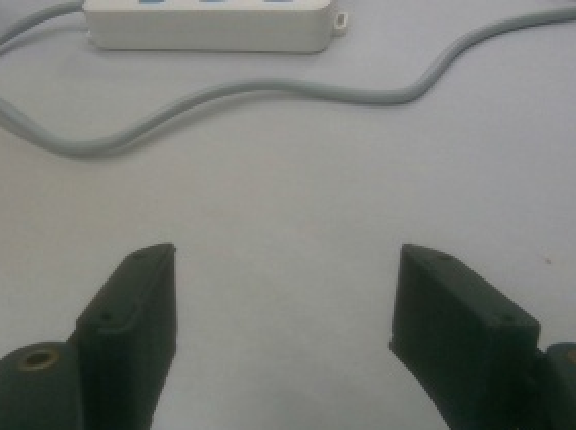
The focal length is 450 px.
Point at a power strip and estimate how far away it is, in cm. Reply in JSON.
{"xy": [285, 25], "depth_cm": 27.2}
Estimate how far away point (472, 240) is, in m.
0.186
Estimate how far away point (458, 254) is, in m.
0.182
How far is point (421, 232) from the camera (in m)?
0.191
